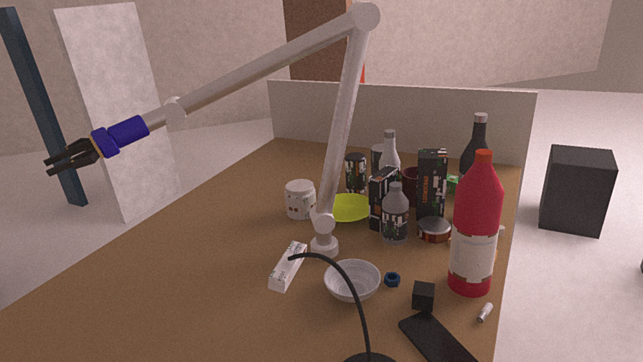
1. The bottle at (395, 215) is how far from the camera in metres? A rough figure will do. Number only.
0.98
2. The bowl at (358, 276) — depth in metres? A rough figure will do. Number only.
0.90
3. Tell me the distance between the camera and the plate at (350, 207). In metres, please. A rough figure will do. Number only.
1.19
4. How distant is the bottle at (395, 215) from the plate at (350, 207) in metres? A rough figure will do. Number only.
0.23
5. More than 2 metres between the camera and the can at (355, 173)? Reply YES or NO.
NO
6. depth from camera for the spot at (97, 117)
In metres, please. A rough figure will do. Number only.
2.31
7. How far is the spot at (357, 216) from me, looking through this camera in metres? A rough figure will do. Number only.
1.14
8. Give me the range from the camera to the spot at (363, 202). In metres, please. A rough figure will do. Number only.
1.20
